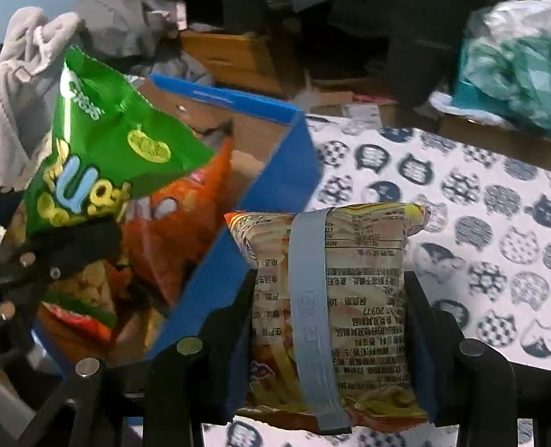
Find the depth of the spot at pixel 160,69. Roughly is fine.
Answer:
88 cm
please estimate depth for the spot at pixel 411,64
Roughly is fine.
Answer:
40 cm
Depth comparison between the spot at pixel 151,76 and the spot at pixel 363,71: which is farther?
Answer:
the spot at pixel 363,71
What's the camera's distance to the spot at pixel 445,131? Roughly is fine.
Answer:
48 cm
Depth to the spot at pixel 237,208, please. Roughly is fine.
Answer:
26 cm
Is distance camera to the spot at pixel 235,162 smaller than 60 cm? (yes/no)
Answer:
yes
